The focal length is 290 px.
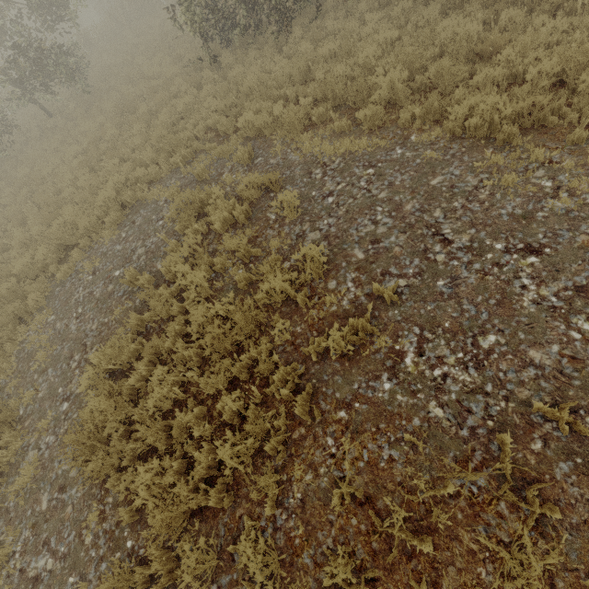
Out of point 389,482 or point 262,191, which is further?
point 262,191

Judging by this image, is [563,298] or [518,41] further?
[518,41]

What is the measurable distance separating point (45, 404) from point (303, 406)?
5977 millimetres

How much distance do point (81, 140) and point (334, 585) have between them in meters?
18.5

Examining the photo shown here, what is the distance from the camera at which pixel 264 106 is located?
8922 mm

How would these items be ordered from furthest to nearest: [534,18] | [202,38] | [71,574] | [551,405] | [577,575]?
1. [202,38]
2. [534,18]
3. [71,574]
4. [551,405]
5. [577,575]

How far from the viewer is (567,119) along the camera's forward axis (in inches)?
206

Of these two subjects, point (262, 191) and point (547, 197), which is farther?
point (262, 191)

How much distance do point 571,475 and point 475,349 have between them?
152 centimetres

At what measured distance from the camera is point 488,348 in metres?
3.90

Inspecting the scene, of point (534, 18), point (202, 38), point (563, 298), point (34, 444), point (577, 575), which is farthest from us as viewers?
point (202, 38)

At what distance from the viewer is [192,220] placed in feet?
23.9

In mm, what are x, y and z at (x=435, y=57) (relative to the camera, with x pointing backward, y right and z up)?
(-7332, 3517, 5900)

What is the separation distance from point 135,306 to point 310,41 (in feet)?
33.9

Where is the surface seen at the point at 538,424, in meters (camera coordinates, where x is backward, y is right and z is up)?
(-3.34, 2.77, -1.48)

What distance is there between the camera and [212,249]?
22.8 feet

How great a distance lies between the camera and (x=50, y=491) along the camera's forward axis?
5223 millimetres

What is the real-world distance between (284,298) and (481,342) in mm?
3126

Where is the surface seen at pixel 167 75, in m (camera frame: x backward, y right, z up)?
(-13.26, -5.74, 9.84)

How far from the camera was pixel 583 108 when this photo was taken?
5.15 meters

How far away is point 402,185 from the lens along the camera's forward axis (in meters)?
5.85

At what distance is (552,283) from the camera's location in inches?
158

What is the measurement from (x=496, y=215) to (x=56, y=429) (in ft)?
29.7
